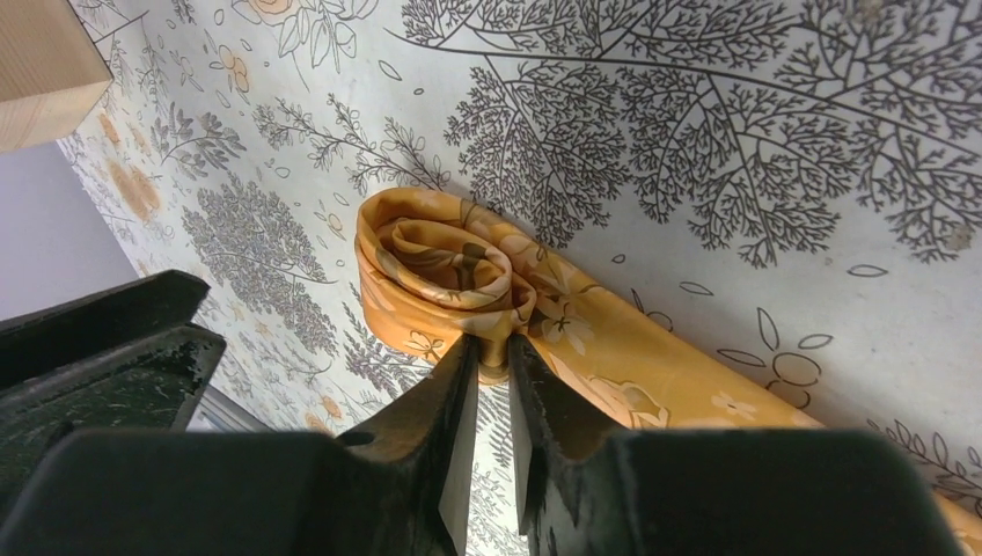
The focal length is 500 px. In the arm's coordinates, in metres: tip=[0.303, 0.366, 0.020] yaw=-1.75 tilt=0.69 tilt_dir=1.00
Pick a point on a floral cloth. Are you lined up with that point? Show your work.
Floral cloth: at (459, 275)
Going straight down, the gripper lands at: (522, 318)
Gap right in the image ≈ -0.008 m
Gap up in the image ≈ 0.025 m
Image right, in the arm's axes = (cos(yaw), sin(yaw)) = (cos(-1.75), sin(-1.75)) = (-0.178, -0.984)
Image up, in the arm's axes = (-sin(yaw), cos(yaw)) = (0.984, -0.178)
Move = gap right × image right + gap up × image up = -0.008 × (-0.178, -0.984) + 0.025 × (0.984, -0.178) = (0.026, 0.003) m
New position = tip + move = (0.303, 0.366) + (0.026, 0.003) = (0.329, 0.369) m
Distance to move = √(0.026² + 0.003²) = 0.026 m
Lined up (within 0.02 m)? 0.026 ≥ 0.02, so no
